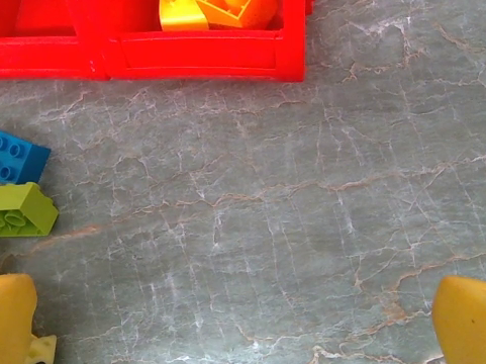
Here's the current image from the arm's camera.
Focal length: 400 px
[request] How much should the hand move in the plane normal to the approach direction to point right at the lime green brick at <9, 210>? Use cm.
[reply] left by 14.3cm; down by 7.3cm
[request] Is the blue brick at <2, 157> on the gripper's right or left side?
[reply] left
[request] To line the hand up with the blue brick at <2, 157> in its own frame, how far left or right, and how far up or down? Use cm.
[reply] left by 15.9cm; down by 5.2cm
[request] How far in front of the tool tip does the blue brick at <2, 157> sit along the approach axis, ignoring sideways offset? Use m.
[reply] 0.170m
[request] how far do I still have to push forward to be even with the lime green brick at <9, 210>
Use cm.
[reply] 13.6cm
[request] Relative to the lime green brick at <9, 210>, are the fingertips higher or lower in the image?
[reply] lower
